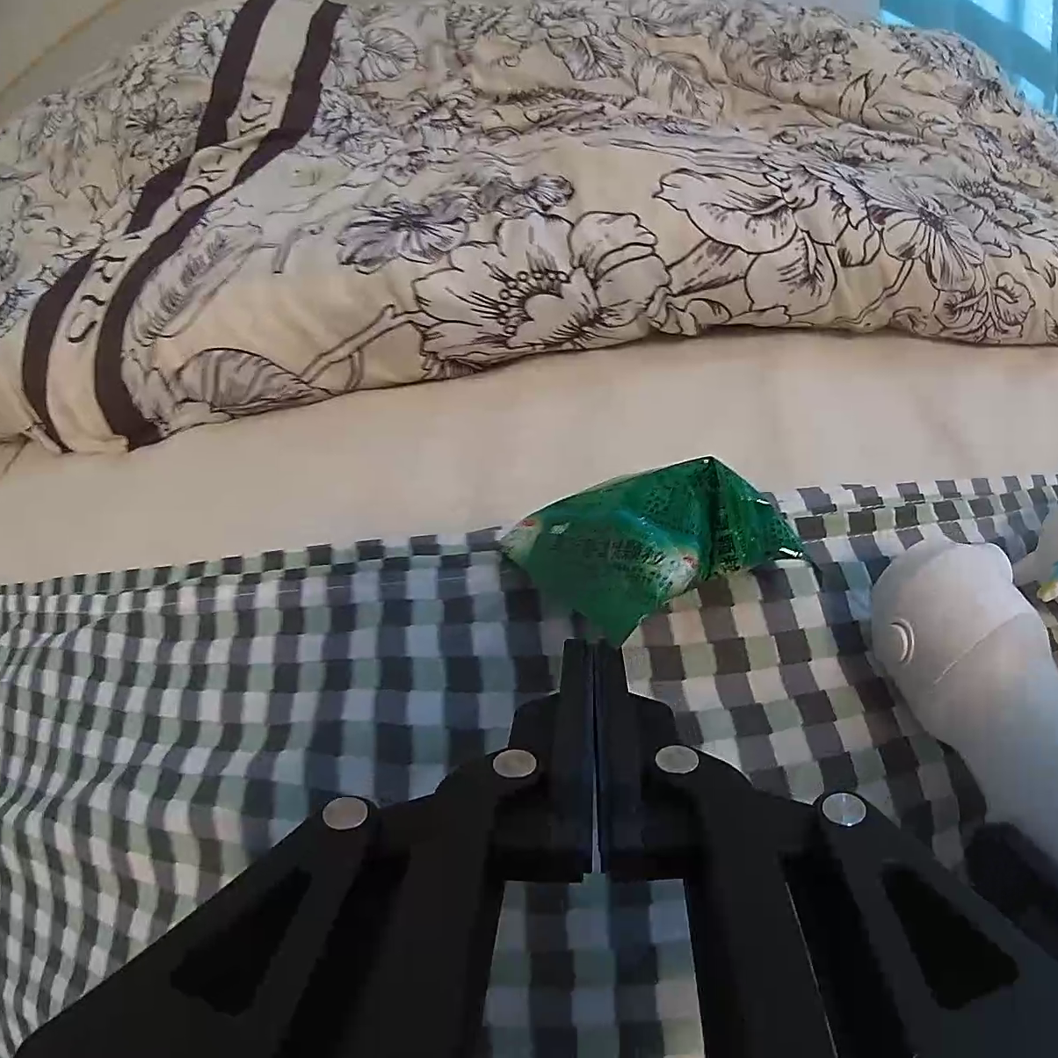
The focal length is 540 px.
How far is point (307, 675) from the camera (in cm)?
13.9
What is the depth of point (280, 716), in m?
0.130
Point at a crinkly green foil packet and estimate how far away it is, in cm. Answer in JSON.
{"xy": [659, 545], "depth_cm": 12.6}
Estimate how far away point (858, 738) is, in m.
0.124
